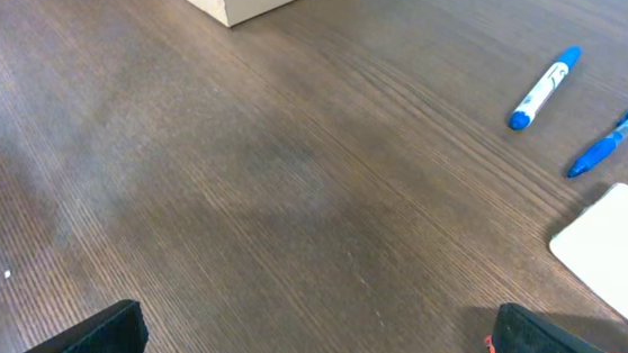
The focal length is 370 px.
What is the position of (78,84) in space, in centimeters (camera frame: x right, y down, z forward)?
(-20.1, -7.8, 31.5)

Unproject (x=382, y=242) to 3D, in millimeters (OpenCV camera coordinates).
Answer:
(43, 42, 230)

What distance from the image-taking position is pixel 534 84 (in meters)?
0.336

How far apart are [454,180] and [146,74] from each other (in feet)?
0.896

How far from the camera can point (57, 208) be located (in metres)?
0.239

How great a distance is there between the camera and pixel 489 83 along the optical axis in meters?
0.334

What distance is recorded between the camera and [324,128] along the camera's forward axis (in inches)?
11.45

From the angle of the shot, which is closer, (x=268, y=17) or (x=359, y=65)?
(x=359, y=65)

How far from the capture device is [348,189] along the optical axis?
255 mm

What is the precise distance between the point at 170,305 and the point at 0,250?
0.113 meters

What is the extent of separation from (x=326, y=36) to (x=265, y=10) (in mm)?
77

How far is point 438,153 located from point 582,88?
0.583 ft

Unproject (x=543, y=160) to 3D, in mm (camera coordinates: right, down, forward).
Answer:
(177, -13, 277)

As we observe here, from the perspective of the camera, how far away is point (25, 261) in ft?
0.708

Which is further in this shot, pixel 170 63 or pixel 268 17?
pixel 268 17

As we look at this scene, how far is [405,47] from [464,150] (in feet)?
0.456

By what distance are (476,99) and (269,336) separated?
0.260m

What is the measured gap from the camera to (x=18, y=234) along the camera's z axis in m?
0.227

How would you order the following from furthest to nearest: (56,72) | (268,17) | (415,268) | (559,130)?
(268,17) > (56,72) > (559,130) > (415,268)

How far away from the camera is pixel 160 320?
0.197 metres

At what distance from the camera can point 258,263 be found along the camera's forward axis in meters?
0.219

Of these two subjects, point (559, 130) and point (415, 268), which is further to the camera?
point (559, 130)

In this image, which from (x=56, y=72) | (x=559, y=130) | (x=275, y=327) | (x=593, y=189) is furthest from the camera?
(x=56, y=72)
